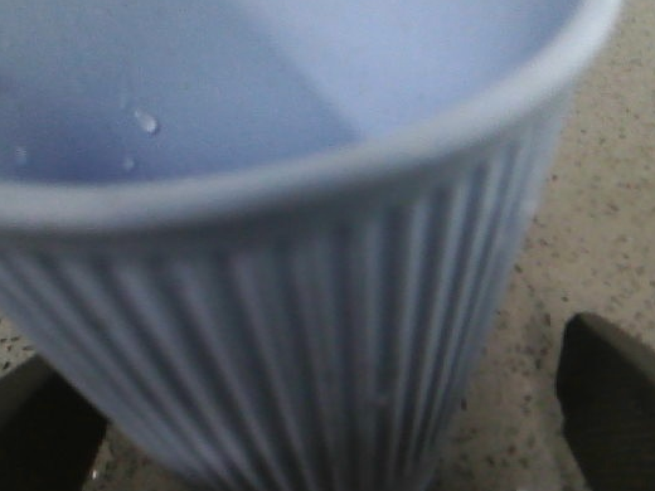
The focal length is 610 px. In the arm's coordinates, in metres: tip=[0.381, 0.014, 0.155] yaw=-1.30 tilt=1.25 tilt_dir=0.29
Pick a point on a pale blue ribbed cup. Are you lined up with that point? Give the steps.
Pale blue ribbed cup: at (247, 137)
Spot straight below the gripper: (360, 450)
Error right in the image: about -0.016 m
Error up in the image: about 0.029 m
Image right, in the arm's axes = (cos(yaw), sin(yaw)) = (cos(-1.30), sin(-1.30)) = (0.267, -0.964)
Image up, in the arm's axes = (-sin(yaw), cos(yaw)) = (0.964, 0.267)
Move = error right * image right + error up * image up = -0.016 * (0.267, -0.964) + 0.029 * (0.964, 0.267) = (0.024, 0.023) m
Target = tip + move = (0.381, 0.014) + (0.024, 0.023) = (0.405, 0.037) m
Length of the move = sqrt(0.024^2 + 0.023^2) = 0.033 m
Lined up (within 0.02 m)? 0.033 >= 0.02, so no
